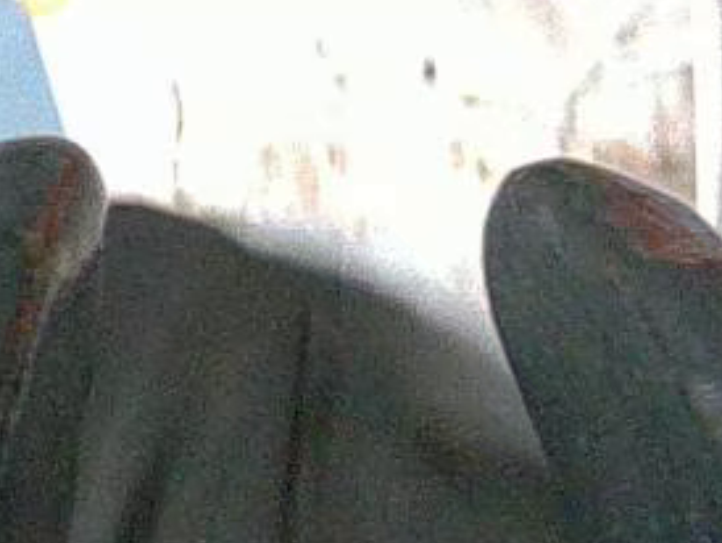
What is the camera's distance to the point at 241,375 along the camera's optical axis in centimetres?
26.8

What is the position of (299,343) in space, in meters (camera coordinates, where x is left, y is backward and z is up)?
(0.017, -0.279, -0.018)

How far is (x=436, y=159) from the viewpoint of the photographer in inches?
45.10

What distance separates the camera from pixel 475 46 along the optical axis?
124.6cm

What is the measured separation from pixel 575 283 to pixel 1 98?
38.9cm

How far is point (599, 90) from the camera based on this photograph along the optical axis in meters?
1.202

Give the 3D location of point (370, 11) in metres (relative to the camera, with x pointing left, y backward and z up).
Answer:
(-0.011, -1.284, 0.317)

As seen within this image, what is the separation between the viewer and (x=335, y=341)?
0.909 ft

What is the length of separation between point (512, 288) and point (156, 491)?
16.4 centimetres

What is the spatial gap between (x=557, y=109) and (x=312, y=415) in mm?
977

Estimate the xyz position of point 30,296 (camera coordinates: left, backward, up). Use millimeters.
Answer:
(22, -69, -2)

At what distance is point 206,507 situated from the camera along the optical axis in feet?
0.797

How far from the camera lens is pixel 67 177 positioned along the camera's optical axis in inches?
3.57

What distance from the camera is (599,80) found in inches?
47.64

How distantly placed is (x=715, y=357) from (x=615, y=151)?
1.113 meters

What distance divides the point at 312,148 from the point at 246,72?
146 millimetres

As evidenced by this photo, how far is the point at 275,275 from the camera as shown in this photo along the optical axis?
300 millimetres

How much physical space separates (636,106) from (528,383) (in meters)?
1.141
